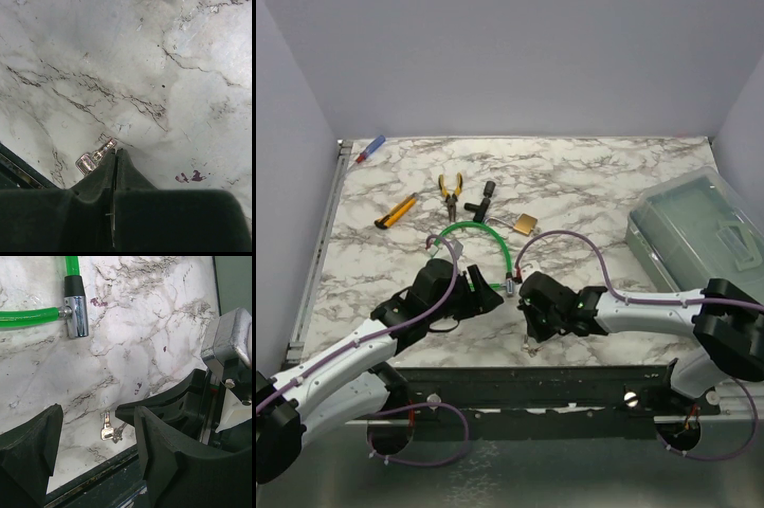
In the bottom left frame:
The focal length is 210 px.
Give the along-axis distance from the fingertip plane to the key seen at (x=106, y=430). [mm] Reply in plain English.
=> The remaining forward travel before the fingers are even with the key seen at (x=106, y=430) is 51 mm.
